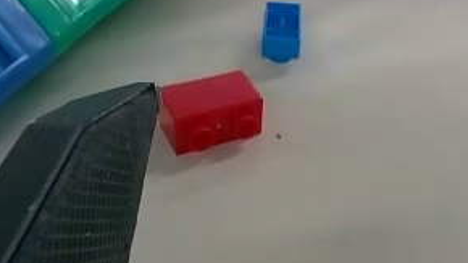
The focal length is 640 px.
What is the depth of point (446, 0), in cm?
32.1
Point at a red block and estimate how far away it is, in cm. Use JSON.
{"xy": [207, 113], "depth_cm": 21.1}
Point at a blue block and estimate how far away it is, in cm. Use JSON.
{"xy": [283, 29], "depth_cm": 26.4}
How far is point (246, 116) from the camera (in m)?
0.22
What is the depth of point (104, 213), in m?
0.08
